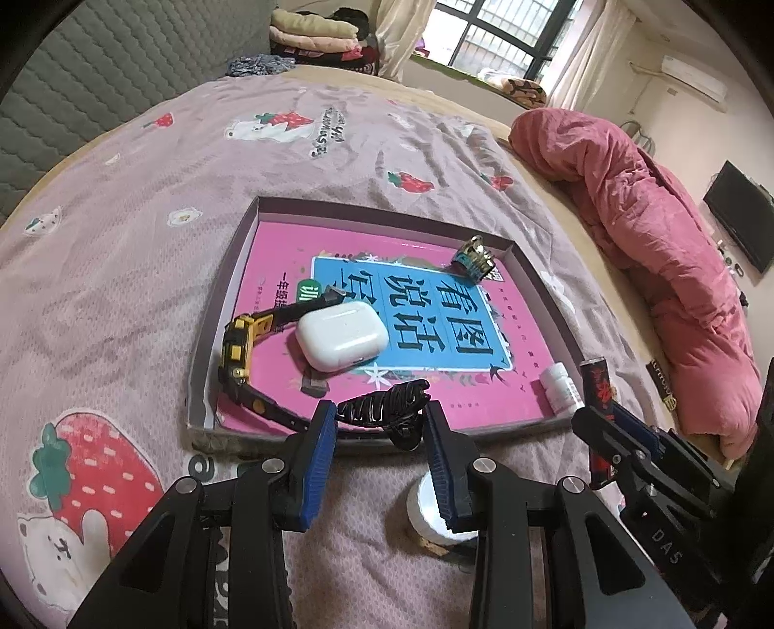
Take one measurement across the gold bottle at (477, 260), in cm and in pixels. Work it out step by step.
Real span ≈ 3.8 cm
Endpoints: (462, 245), (489, 272)
Span in the image = √((489 − 462)² + (272 − 245)²) = 38 px
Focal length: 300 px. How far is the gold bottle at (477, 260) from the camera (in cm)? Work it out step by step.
Distance = focal length × real span ÷ span in the image = 300 × 3.8 ÷ 38 = 30.0 cm
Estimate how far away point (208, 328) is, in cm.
16.2
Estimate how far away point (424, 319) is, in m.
0.25
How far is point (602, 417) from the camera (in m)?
0.13
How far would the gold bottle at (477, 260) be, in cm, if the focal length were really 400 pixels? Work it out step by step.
Distance = focal length × real span ÷ span in the image = 400 × 3.8 ÷ 38 = 40.0 cm
